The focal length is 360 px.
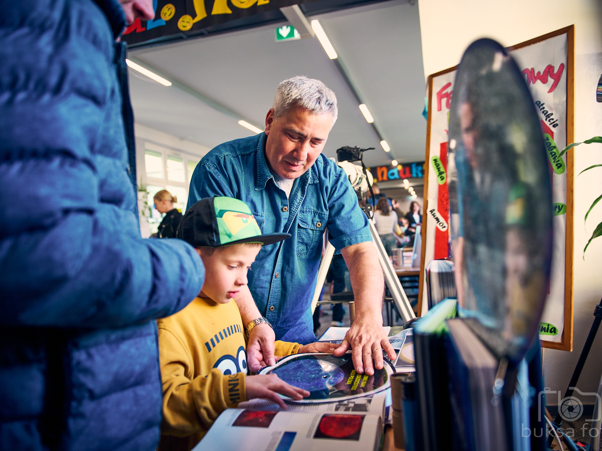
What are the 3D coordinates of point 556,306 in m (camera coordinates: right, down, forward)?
(1.08, 0.34, 1.48)

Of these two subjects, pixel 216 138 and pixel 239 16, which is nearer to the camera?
pixel 239 16

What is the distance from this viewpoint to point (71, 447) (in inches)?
15.1

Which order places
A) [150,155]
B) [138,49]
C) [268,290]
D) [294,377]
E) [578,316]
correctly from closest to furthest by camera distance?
1. [294,377]
2. [268,290]
3. [578,316]
4. [138,49]
5. [150,155]

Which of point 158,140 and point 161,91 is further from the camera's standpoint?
point 158,140

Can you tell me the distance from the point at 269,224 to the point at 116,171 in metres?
0.85

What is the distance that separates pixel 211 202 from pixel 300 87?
21.2 inches

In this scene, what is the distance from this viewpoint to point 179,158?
9081 mm

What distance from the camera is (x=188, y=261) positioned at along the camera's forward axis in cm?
43

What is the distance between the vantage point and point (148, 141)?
786 cm

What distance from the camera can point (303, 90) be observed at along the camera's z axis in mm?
1124

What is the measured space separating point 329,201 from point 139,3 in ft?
3.09

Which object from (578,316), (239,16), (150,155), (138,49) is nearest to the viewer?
(578,316)

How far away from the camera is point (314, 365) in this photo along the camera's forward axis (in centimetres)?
79

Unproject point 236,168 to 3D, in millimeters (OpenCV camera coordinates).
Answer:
(-223, -196, 1245)

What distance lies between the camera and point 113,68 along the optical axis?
435mm

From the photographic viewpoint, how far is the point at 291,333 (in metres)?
1.25

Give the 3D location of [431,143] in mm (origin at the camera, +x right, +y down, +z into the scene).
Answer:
(747, -468, 2029)

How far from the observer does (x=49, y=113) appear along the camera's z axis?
1.09 feet

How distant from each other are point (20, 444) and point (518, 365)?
488 millimetres

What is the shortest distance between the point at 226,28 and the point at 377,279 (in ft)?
12.5

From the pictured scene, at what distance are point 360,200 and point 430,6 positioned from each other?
1352mm

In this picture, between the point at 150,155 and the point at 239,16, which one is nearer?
the point at 239,16
